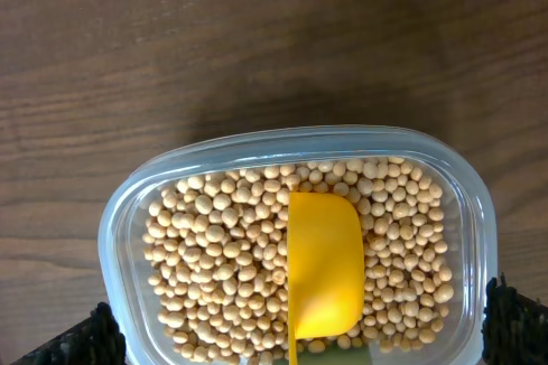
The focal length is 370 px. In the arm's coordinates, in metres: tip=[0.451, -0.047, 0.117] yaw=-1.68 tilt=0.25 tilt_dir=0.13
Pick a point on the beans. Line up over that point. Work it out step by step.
Beans: pixel (214, 258)
Where the gripper would land: (298, 261)
Error right in the picture: about -0.038 m
Error up in the picture: about -0.004 m
Picture right, in the arm's axes = (cos(yaw), sin(yaw)) = (cos(-1.68), sin(-1.68)) = (-0.109, -0.994)
Picture up, in the arm's axes = (-sin(yaw), cos(yaw)) = (0.994, -0.109)
Move = error right * picture right + error up * picture up = -0.038 * (-0.109, -0.994) + (-0.004) * (0.994, -0.109) = (0.000, 0.038) m
Goal = tip + move = (0.451, -0.047) + (0.000, 0.038) = (0.451, -0.009) m
Distance to move = sqrt(0.000^2 + 0.038^2) = 0.038 m
Lined up before moving (within 0.02 m)? 0.038 >= 0.02, so no
